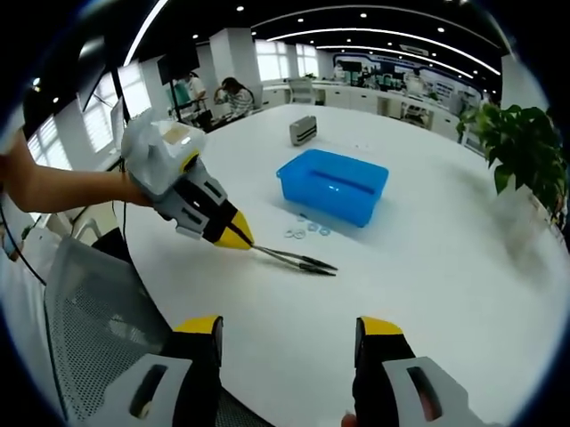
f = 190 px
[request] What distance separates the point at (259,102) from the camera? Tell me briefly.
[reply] The depth of the point at (259,102) is 1.885 m.
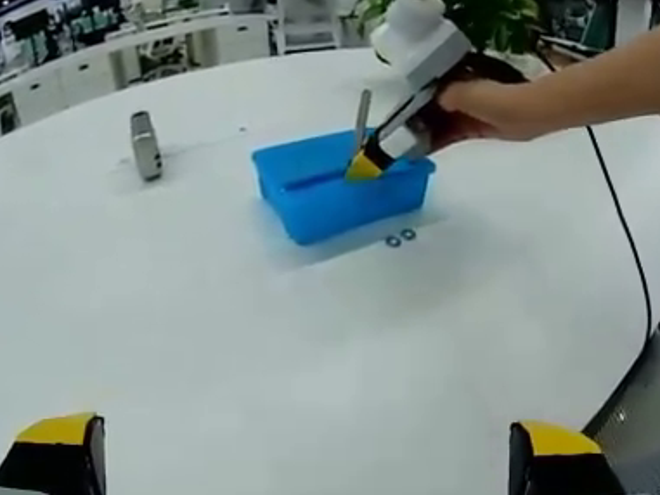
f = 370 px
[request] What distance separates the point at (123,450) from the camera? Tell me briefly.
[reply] The depth of the point at (123,450) is 0.186 m.
